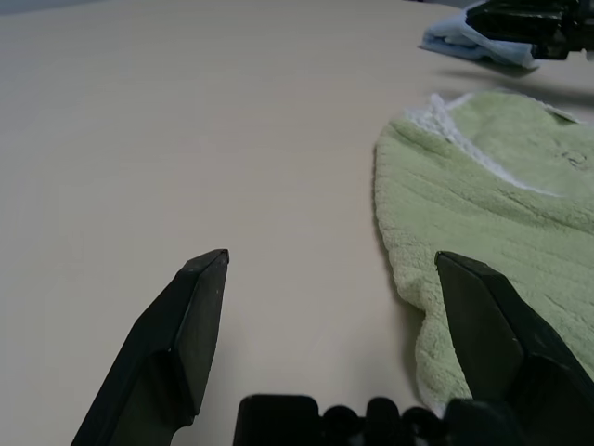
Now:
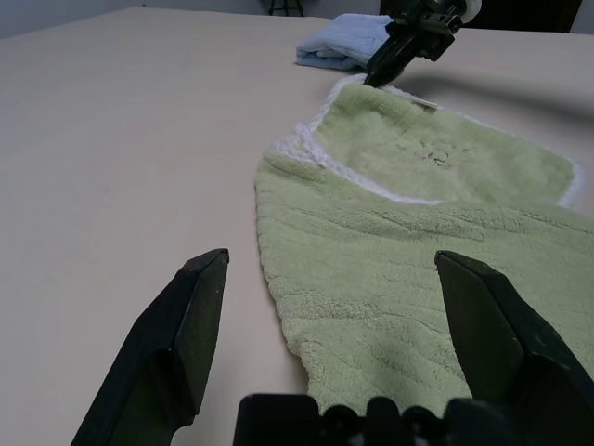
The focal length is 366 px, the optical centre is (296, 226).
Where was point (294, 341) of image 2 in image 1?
[408, 285]
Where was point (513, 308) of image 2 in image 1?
on the gripper
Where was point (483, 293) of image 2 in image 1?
on the gripper
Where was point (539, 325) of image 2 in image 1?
on the gripper
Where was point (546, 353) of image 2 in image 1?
on the gripper
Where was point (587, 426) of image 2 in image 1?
on the gripper
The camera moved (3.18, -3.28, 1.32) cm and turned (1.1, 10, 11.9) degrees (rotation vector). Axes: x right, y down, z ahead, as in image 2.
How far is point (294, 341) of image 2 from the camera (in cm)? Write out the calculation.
Match in image 1: (408, 285)
Lens distortion: small
Corrected for the turn = (408, 285) rotated by (-1.1, -10, -11.9) degrees = (352, 273)
Shift in y = 273 − 341 = -68 px
Pixels from centre = 273 − 226 = 47 px
Depth = (focal length × move down − pixels from centre × move ahead) ÷ shift = (366 × (-3.28) − 47 × 1.32) ÷ (-68) = (-1200.48 − 62.04) ÷ (-68) = -1262.52 ÷ (-68) = 18.6 cm
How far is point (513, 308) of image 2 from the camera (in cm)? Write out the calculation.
Match in image 1: it moves with the camera, so can't triangulate
Depth by eye ≈ 8.3 cm
